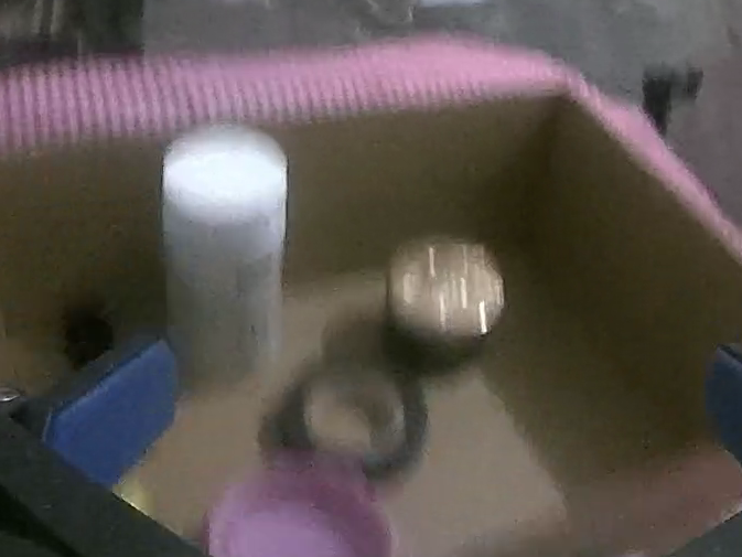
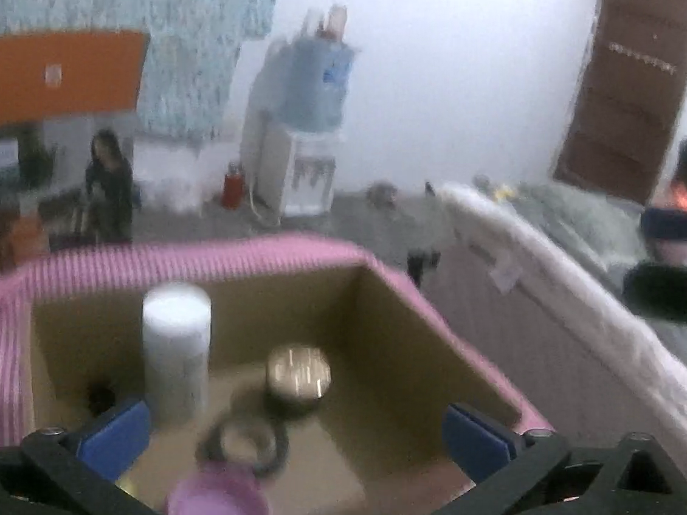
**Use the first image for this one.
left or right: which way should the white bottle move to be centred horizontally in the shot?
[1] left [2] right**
[2] right

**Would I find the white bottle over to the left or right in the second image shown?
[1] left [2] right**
[1] left

